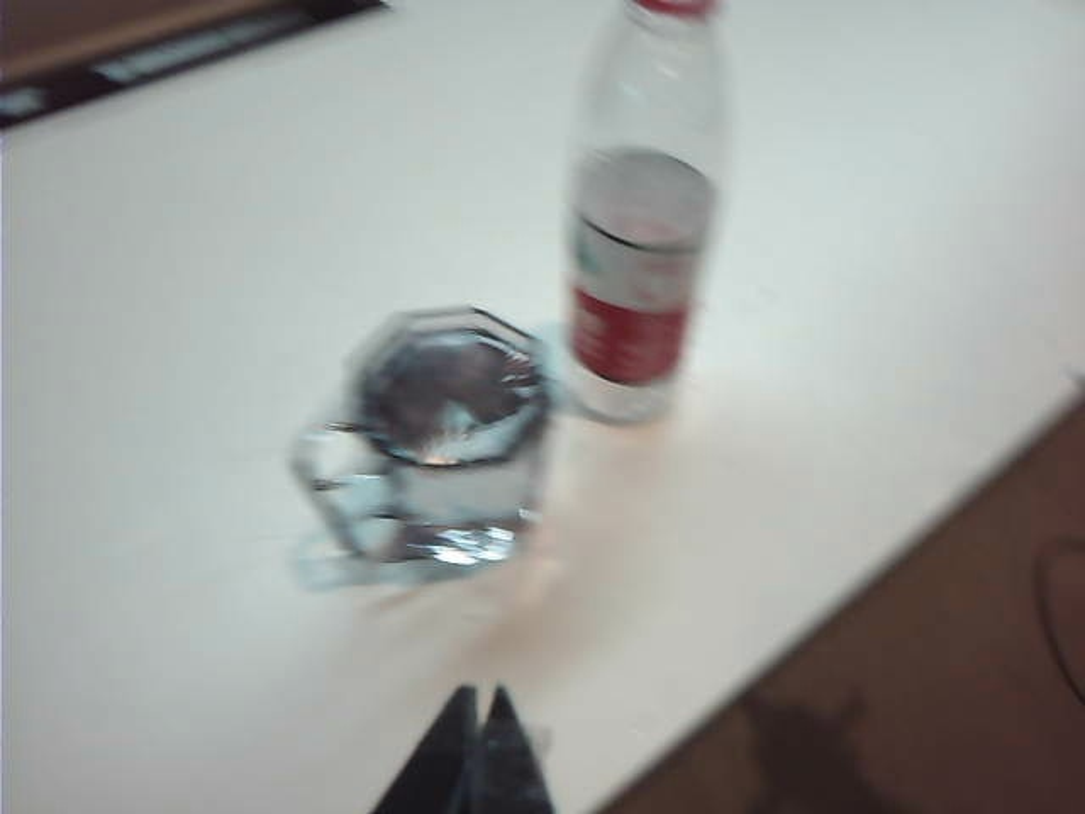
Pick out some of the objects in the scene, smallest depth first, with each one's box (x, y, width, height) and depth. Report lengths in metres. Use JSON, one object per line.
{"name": "plastic water bottle", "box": [570, 0, 154, 422], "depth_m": 0.297}
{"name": "clear glass mug", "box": [293, 309, 258, 257], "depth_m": 0.300}

